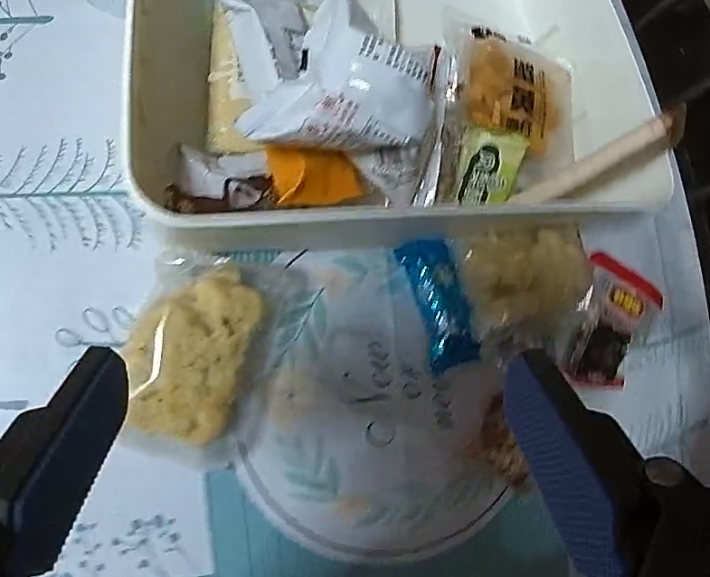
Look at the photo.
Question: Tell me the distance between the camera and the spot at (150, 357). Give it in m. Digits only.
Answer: 0.235

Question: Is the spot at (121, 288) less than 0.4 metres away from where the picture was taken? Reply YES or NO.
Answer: YES.

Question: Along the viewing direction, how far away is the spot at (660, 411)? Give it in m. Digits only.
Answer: 0.384

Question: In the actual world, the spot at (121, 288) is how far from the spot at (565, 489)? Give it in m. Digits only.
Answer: 0.236

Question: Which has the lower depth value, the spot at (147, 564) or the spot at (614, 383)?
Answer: spot at (147, 564)

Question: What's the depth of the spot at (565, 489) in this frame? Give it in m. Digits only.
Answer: 0.088

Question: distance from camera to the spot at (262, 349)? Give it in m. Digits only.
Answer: 0.285

